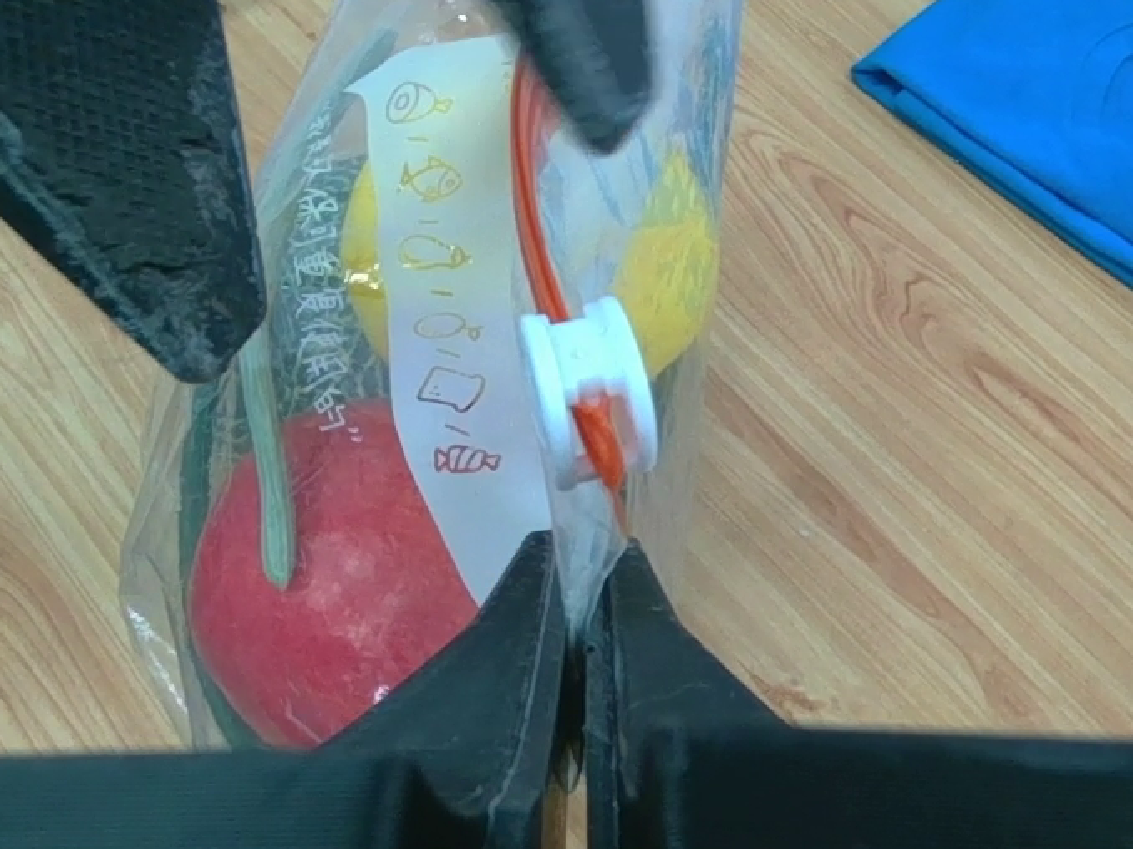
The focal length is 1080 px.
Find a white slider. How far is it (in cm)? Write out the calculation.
Location: (584, 351)
Edges: (537, 404), (649, 377)
Span in pixels = sqrt((649 - 537)**2 + (404 - 377)**2) = 115 px
Real span ~ 1.5 cm
Distance = focal length * real span / span in pixels = 1080 * 1.5 / 115 = 14.1 cm
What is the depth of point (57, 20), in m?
0.090
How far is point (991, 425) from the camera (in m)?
0.408
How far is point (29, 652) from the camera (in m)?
0.322
